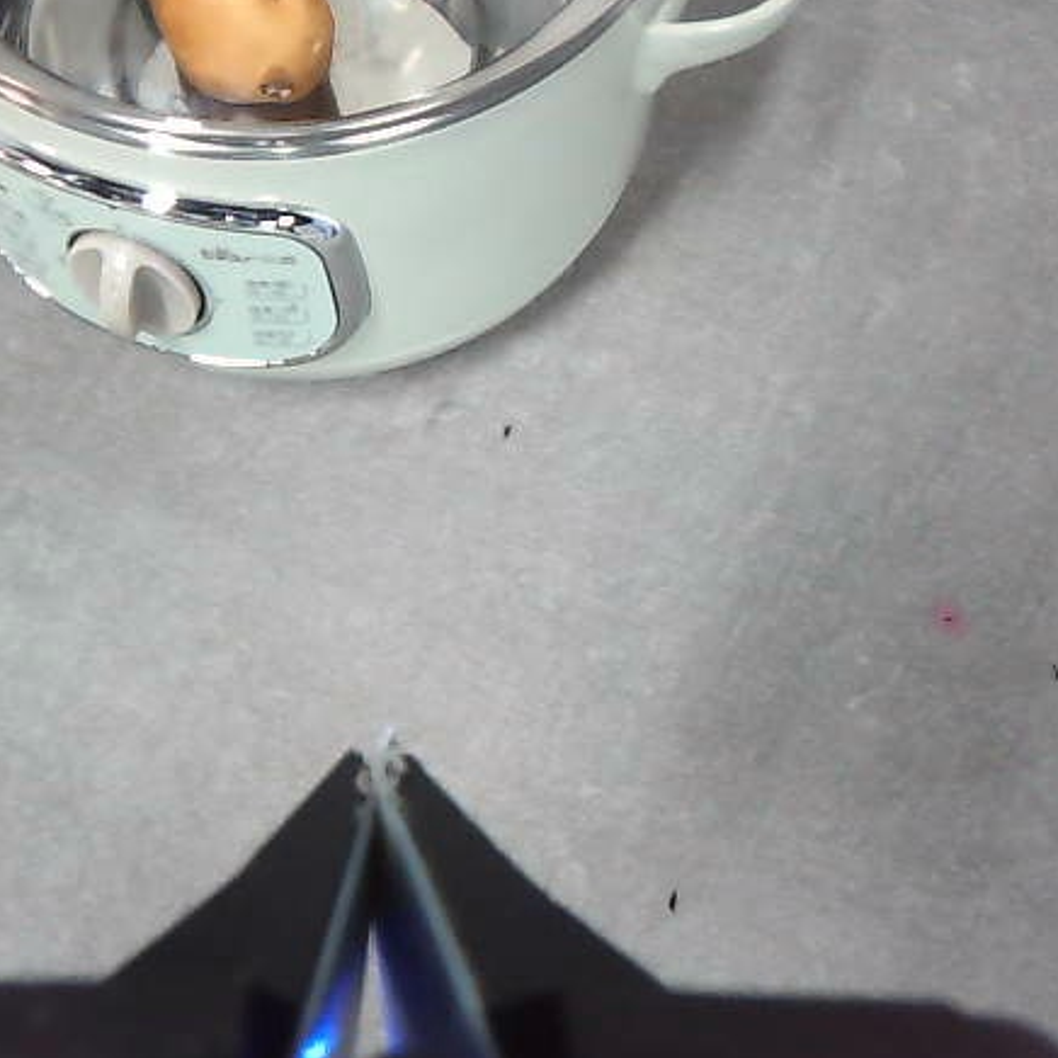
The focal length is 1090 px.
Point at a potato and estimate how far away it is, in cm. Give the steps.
Location: (239, 37)
Edge pixels: (166, 46), (333, 46)
Apparent span = 333 - 166 = 167 px
Actual span ~ 5.3 cm
Distance from the camera = focal length * actual span / apparent span = 1090 * 5.3 / 167 = 34.6 cm
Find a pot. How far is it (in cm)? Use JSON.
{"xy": [442, 226], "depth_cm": 30.8}
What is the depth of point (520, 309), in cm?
37.5
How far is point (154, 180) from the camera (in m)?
0.280
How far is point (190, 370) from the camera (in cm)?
40.2
